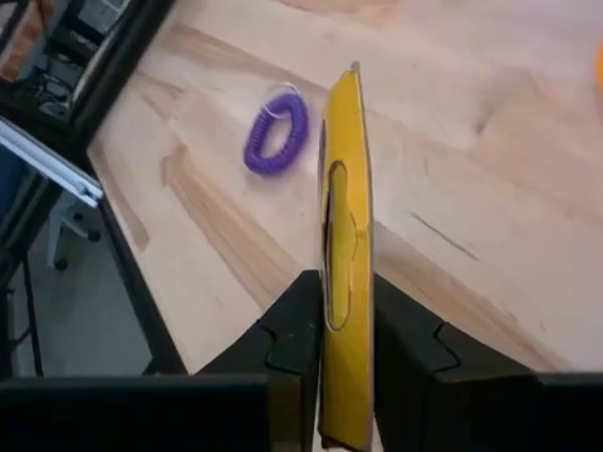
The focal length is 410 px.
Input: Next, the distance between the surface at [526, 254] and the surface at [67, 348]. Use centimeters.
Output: Straight line: 242.3 centimeters.
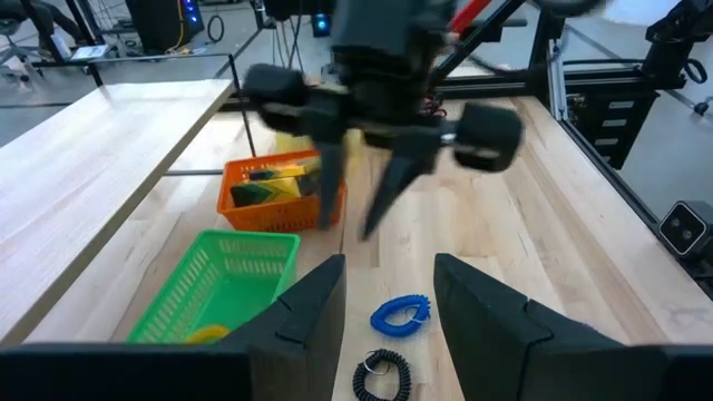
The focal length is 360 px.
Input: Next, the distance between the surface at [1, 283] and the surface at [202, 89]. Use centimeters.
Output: Straight line: 31.3 centimeters.
